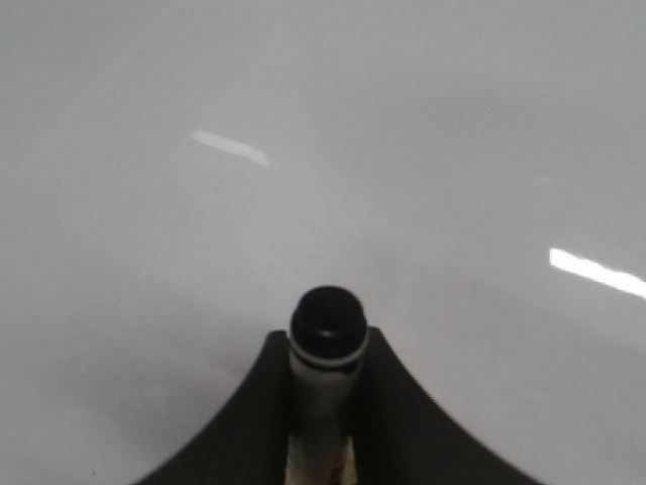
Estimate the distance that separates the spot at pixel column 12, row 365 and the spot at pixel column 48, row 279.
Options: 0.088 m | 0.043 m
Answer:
0.043 m
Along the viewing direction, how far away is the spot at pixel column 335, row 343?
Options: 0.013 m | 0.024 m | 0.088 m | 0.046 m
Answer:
0.088 m
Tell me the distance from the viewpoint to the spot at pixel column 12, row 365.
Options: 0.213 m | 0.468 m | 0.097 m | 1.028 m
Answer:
0.213 m
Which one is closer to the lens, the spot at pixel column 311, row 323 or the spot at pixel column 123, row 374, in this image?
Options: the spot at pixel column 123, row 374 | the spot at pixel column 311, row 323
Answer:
the spot at pixel column 311, row 323
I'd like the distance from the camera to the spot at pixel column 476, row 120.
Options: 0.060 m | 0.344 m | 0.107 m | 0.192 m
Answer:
0.192 m
